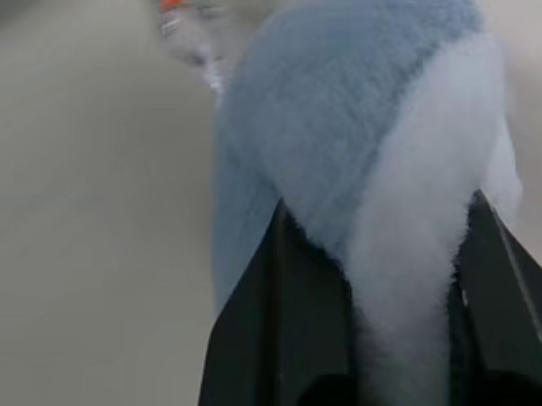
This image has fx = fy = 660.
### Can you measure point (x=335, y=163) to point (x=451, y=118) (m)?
0.014 m

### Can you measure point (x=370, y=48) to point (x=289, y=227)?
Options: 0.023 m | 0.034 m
0.023 m

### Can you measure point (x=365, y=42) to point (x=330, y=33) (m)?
0.006 m

